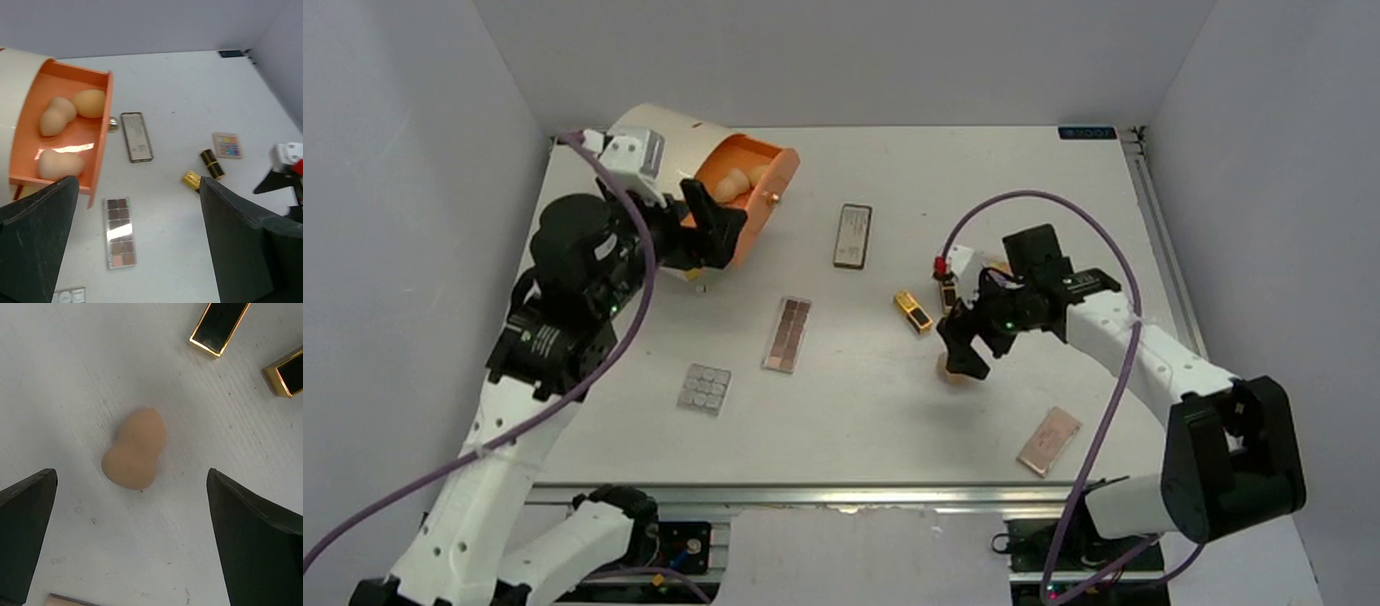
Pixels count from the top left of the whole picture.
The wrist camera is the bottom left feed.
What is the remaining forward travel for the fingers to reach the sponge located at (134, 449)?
3.3 centimeters along the approach axis.
